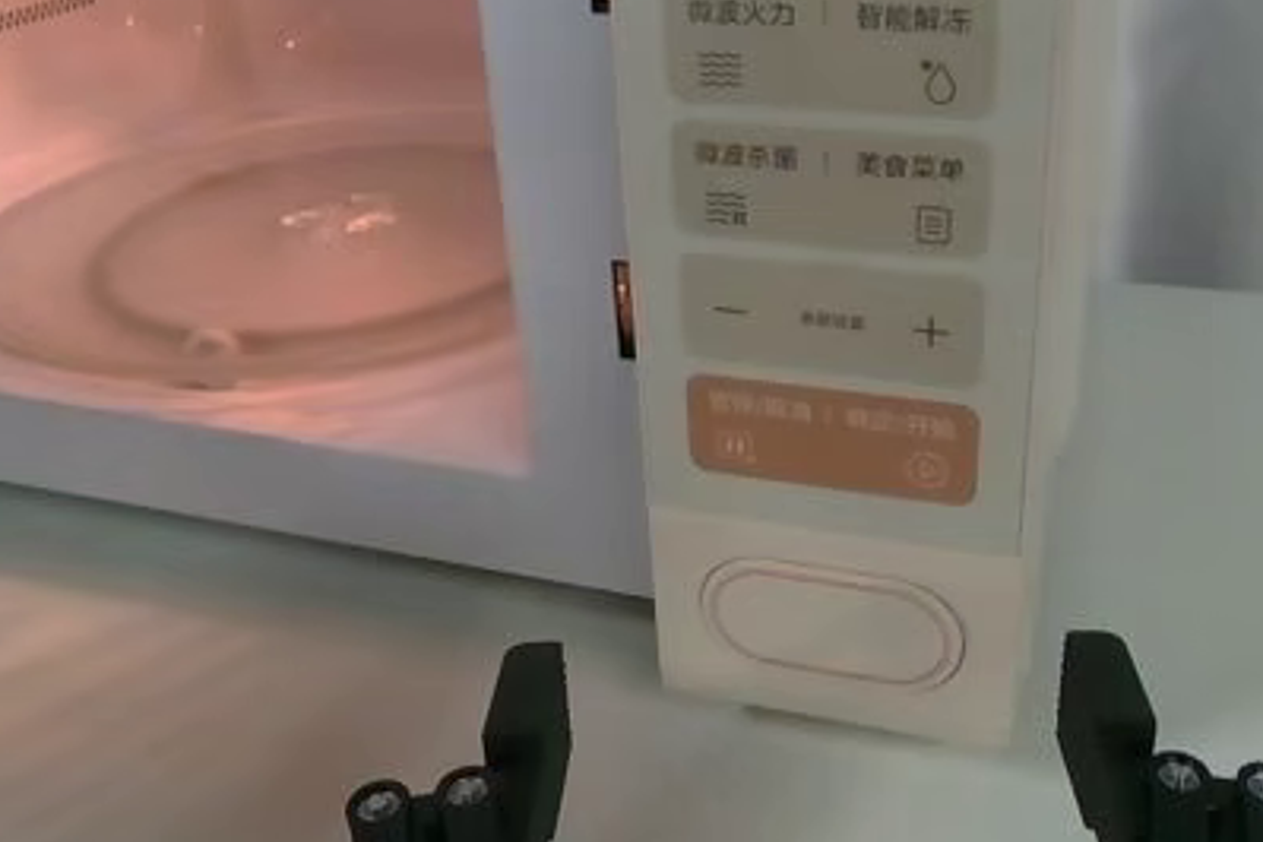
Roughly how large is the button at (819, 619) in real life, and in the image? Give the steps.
Physical size ≈ 5.8 cm
Endpoints: (700, 598), (965, 645)
Size in pixels = √((965 - 700)² + (645 - 598)²) = 269 px
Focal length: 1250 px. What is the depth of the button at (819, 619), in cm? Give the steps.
Distance from the camera = focal length · physical size / size in pixels = 1250 · 5.8 / 269 = 27.0 cm
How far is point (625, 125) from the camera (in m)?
0.231
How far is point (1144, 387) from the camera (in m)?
0.435
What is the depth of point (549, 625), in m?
0.328
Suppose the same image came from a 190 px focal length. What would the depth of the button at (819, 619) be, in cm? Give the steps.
Distance from the camera = focal length · physical size / size in pixels = 190 · 5.8 / 269 = 4.1 cm
